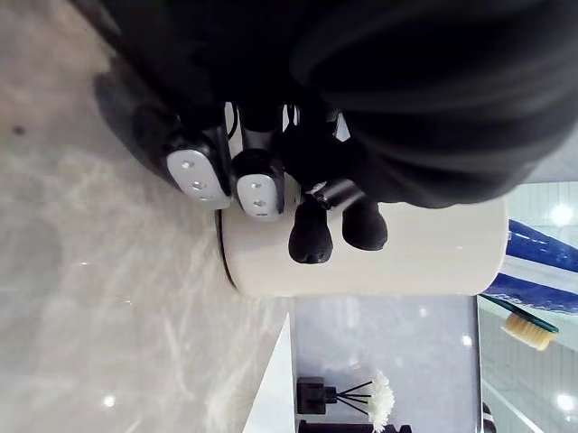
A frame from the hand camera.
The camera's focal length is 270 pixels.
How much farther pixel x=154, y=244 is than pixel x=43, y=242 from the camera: three centimetres.
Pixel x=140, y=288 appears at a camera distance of six centimetres.
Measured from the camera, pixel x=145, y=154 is seven centimetres away.
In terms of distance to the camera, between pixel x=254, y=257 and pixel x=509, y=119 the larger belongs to pixel x=254, y=257.
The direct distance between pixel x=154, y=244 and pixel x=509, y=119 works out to eight centimetres.
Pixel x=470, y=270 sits thirteen centimetres from the camera.
